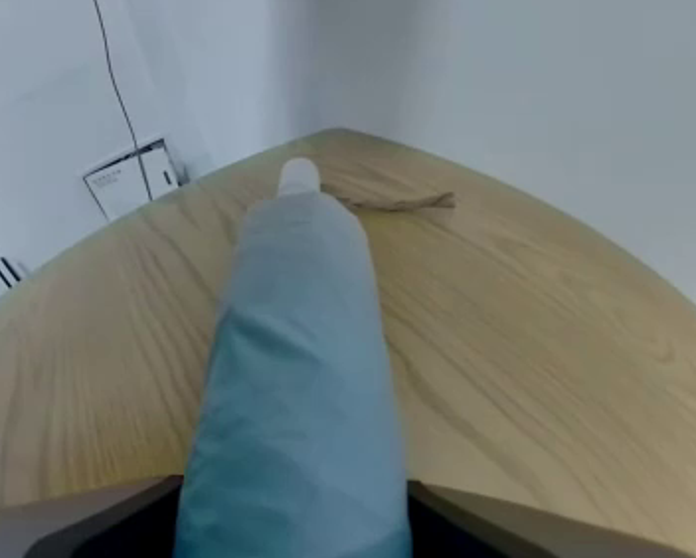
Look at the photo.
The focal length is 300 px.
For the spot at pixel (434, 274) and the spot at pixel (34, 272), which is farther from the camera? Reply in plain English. The spot at pixel (34, 272), I'd say.
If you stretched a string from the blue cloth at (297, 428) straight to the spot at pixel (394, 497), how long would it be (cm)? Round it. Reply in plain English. I'd say 3 cm.
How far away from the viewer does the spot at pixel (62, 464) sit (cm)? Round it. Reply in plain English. I'd say 9 cm.
